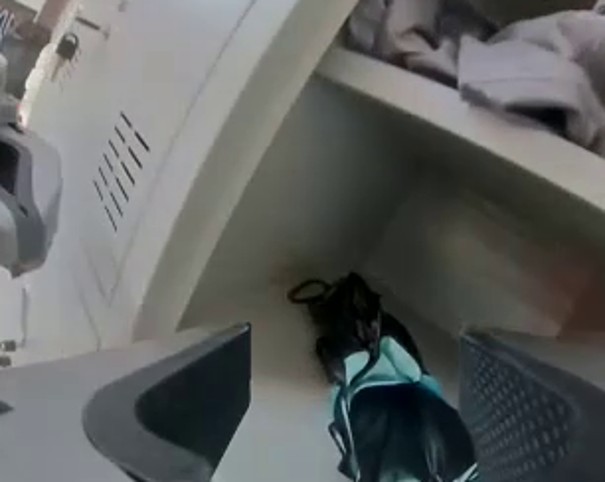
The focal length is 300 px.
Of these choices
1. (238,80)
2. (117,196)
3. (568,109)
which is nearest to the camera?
(568,109)

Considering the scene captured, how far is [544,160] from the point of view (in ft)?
0.328

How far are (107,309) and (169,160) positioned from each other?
11.3 centimetres

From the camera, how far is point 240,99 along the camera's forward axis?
0.128 meters

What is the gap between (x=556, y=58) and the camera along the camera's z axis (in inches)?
3.10

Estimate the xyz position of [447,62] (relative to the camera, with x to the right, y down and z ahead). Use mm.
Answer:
(72, -89, 120)

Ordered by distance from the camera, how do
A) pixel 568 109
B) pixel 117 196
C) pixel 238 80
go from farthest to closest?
pixel 117 196 > pixel 238 80 > pixel 568 109

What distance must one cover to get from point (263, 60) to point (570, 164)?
0.148m

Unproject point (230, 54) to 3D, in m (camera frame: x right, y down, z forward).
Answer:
(-0.039, -0.090, 0.130)

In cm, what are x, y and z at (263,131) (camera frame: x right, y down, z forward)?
(-2.1, -5.4, 14.3)

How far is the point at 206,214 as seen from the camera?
15.5 centimetres

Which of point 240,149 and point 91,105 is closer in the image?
point 240,149

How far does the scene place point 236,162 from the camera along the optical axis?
146 mm

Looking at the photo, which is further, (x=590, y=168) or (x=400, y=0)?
(x=400, y=0)

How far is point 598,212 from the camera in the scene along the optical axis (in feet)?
0.305

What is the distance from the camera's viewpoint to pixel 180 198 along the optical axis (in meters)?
0.145

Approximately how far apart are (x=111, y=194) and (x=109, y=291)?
6.3cm

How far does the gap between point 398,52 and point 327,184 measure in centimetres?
13.9

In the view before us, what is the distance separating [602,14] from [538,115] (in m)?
0.076

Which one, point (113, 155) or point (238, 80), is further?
point (113, 155)

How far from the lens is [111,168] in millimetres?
196

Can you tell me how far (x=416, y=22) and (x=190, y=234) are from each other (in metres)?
0.172

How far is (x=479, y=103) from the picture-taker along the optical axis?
111 mm
